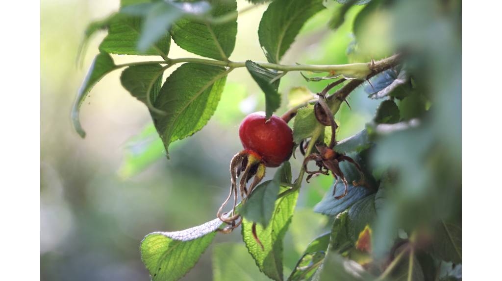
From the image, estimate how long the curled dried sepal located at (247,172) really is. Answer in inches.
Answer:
Probably 1.2in.
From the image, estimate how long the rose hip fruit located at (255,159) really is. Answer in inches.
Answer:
Probably 1.8in.
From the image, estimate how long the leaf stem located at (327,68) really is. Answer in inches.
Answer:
Probably 3.8in.
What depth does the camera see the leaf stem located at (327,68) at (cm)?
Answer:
Roughly 27.6cm.
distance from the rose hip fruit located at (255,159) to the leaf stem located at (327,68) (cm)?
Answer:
Best guess: 4.2cm.
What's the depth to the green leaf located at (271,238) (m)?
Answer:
The camera is 0.295m from the green leaf located at (271,238).
